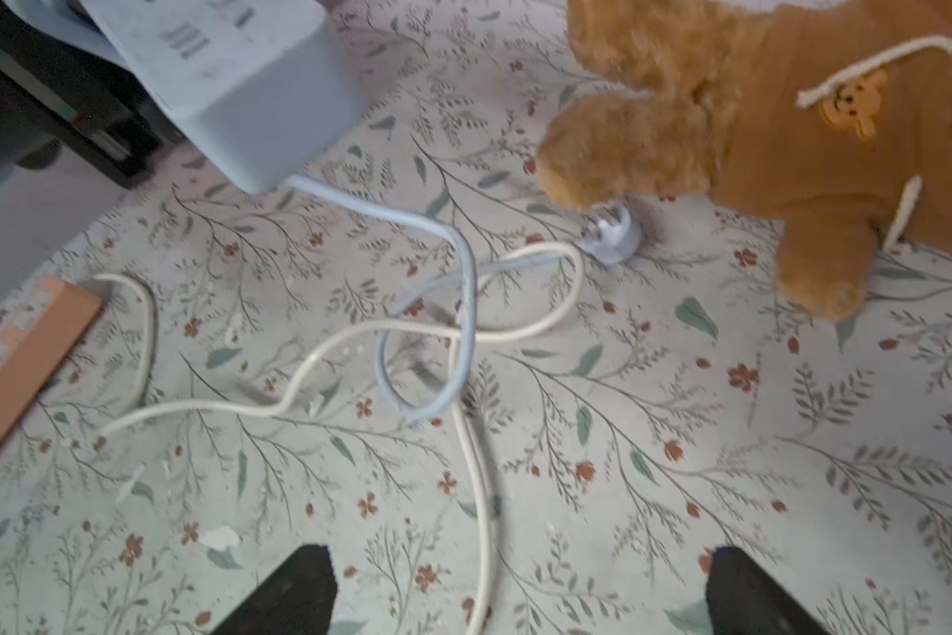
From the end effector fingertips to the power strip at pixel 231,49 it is 13.3 centimeters.
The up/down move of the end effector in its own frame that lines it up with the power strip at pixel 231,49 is 9.0 centimeters up.
